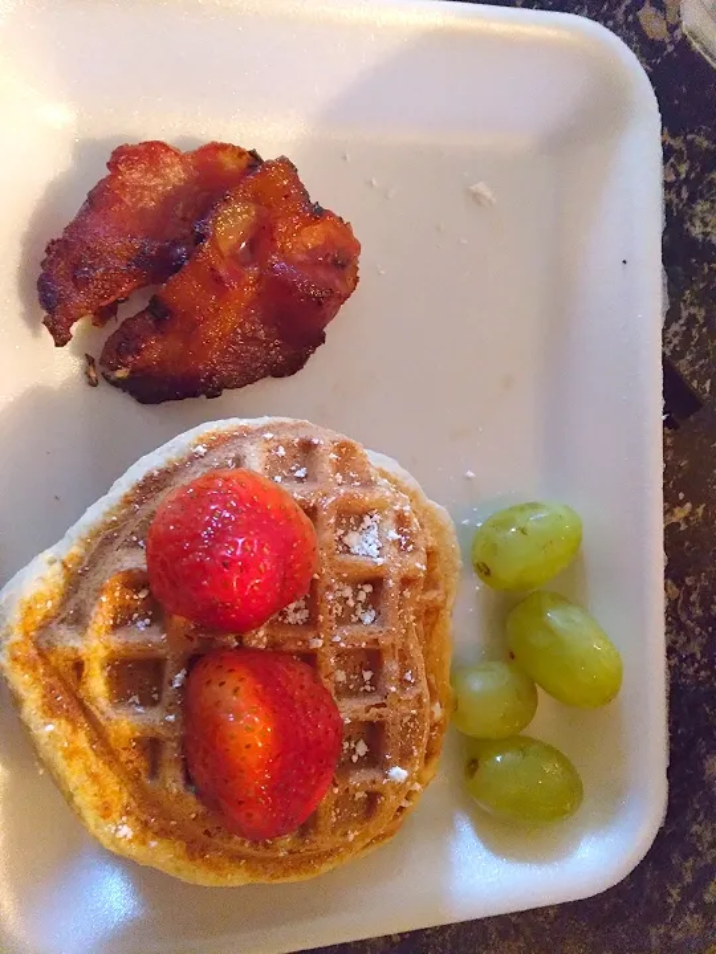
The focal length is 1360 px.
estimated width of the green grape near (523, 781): 2.0 cm
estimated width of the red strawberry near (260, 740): 3.8 cm
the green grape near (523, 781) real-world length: 2.8 cm
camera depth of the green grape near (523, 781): 31.8 cm
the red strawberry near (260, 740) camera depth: 26.7 cm
